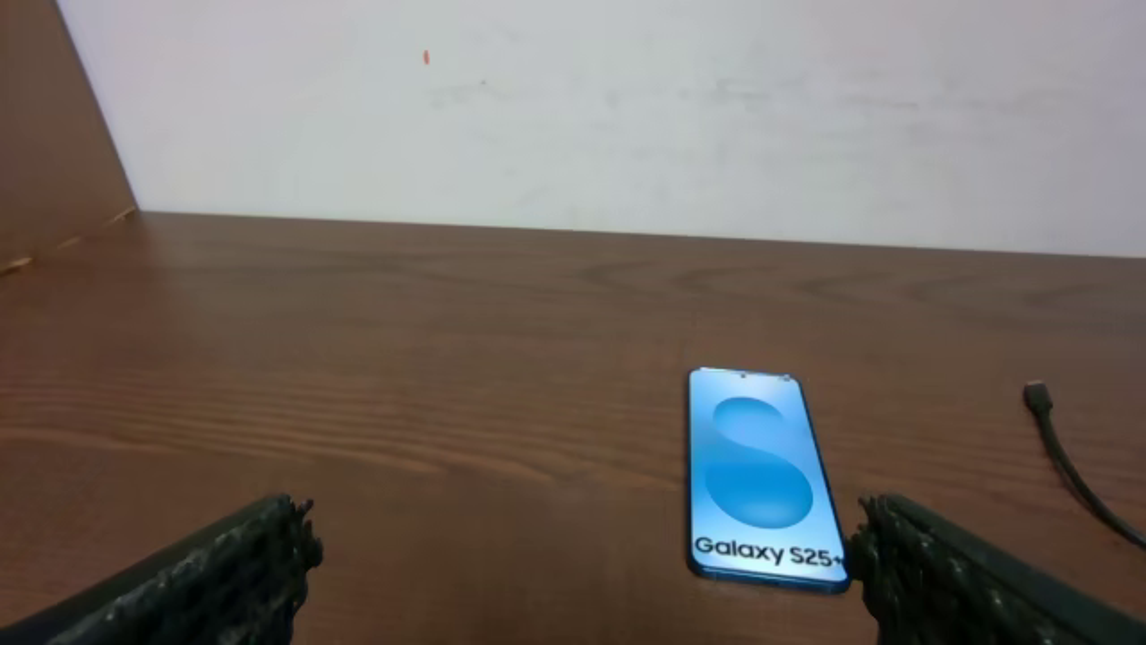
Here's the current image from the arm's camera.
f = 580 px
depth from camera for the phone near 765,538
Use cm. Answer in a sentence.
The phone near 765,538 lies at roughly 27.9 cm from the camera.
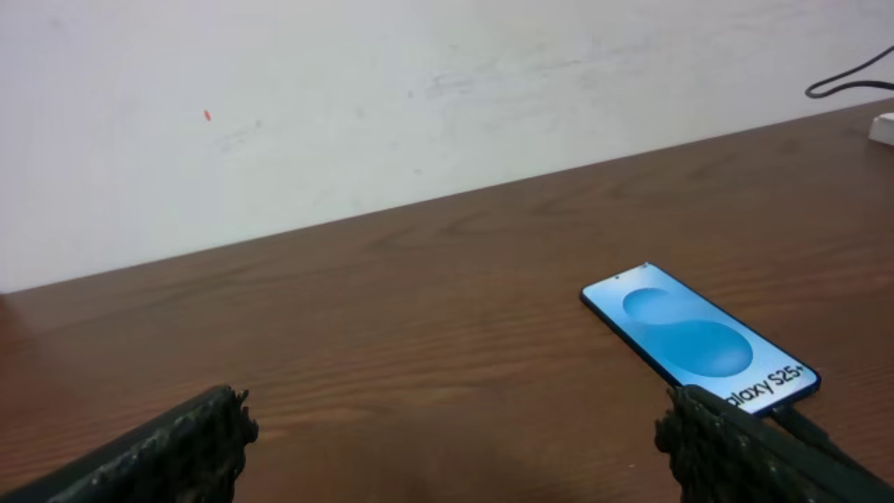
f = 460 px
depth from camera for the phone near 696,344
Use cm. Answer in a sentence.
The phone near 696,344 lies at roughly 31.1 cm from the camera.
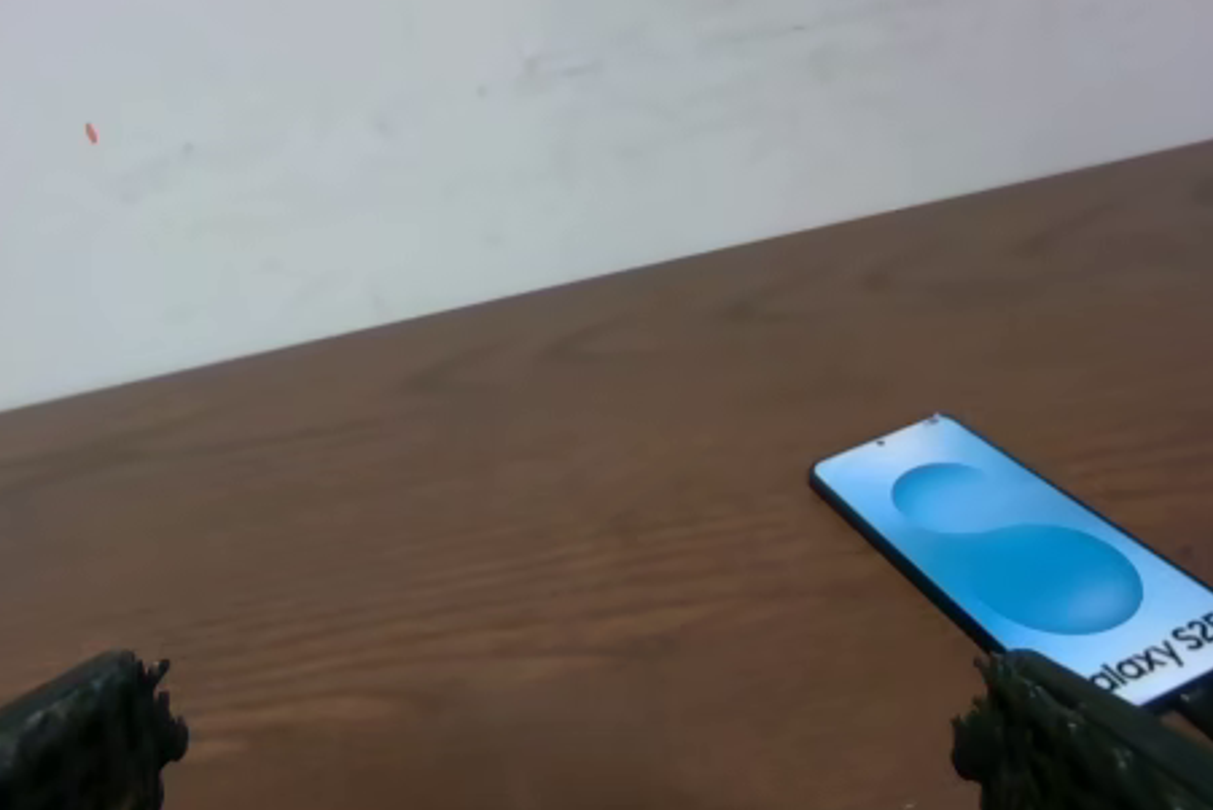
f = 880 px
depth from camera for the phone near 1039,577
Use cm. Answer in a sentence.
The phone near 1039,577 lies at roughly 30.8 cm from the camera.
